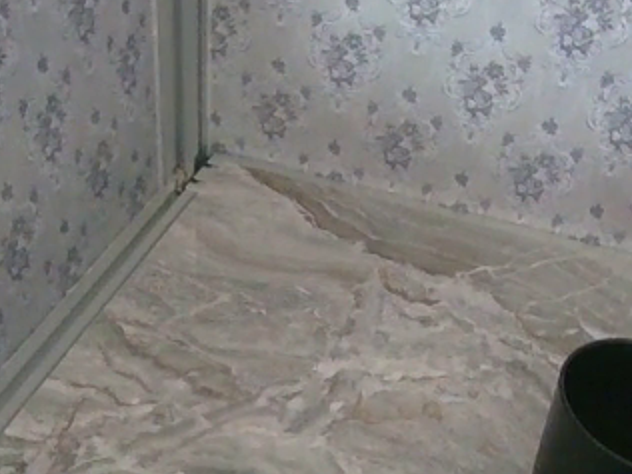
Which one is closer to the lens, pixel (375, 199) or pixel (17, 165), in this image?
Pixel (17, 165).

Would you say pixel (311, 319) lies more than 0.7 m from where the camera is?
Nope.

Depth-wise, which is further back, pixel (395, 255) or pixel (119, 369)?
Pixel (395, 255).

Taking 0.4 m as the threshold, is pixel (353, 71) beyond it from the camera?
Yep.

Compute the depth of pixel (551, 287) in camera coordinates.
Approx. 0.608 m.

